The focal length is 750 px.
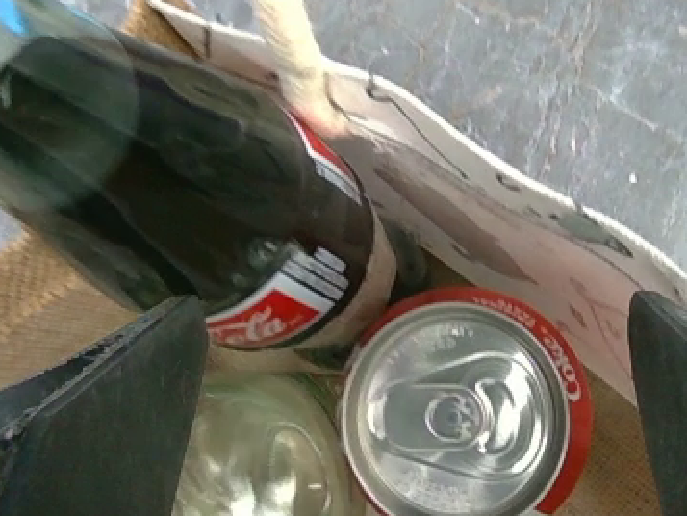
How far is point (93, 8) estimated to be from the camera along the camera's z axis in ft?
1.191

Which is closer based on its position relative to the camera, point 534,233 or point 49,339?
point 534,233

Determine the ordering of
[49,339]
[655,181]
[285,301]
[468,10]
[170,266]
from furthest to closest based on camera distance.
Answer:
[468,10] → [655,181] → [49,339] → [285,301] → [170,266]

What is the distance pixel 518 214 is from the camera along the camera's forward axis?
170 millimetres

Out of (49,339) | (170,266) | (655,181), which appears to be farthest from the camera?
(655,181)

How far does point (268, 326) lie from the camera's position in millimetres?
167

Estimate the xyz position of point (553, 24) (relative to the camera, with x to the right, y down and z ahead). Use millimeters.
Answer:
(87, -98, 301)

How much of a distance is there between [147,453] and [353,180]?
0.282ft

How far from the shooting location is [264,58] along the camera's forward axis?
0.532 feet

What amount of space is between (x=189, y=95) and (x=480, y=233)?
0.109 metres

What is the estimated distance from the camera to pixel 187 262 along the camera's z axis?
5.61 inches

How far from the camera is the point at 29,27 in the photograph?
111 millimetres

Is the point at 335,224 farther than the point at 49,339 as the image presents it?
No

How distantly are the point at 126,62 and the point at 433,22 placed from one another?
0.703 ft

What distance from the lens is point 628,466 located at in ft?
0.876

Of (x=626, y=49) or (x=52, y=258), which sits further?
(x=626, y=49)

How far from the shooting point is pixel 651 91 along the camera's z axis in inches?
11.28

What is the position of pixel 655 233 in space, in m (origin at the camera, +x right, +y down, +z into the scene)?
(0.120, -0.009, 0.279)

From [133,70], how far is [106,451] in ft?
0.199

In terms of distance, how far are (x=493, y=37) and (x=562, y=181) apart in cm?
6.9

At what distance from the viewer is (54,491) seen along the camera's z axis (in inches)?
3.72

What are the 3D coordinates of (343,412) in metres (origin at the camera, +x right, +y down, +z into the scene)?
(0.000, 0.037, 0.184)
